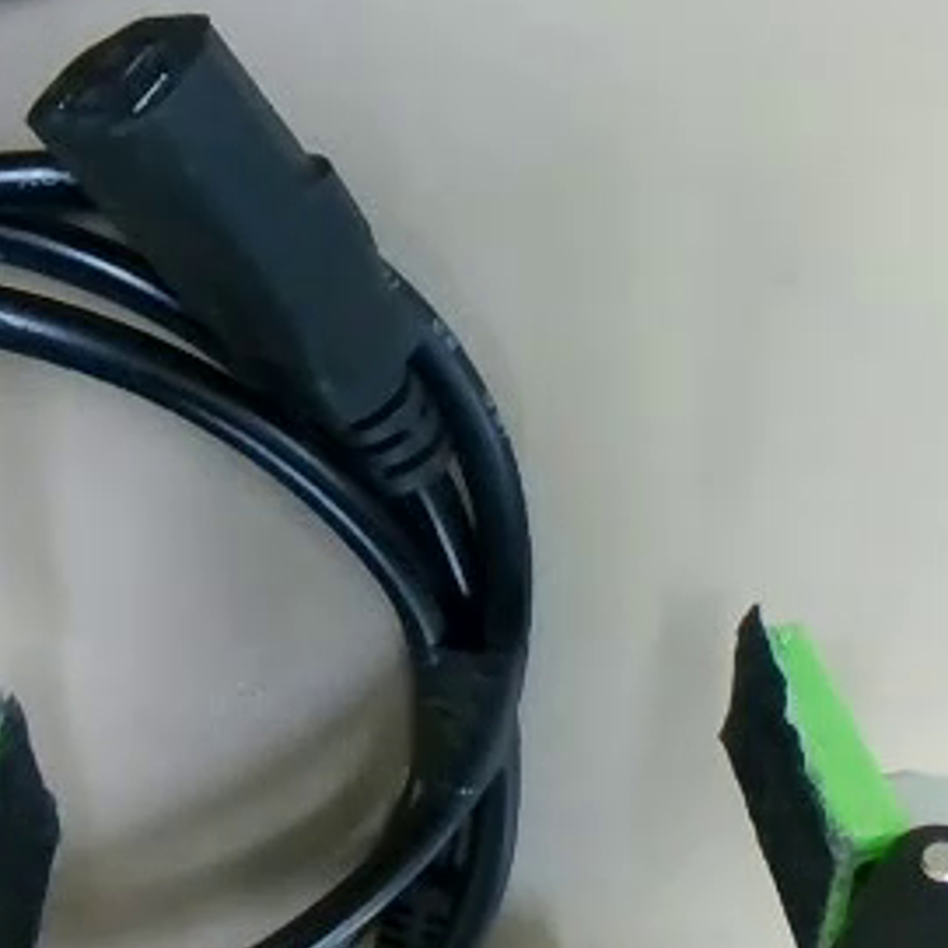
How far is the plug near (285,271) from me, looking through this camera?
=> about 12.1 centimeters
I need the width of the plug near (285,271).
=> about 2.0 centimeters
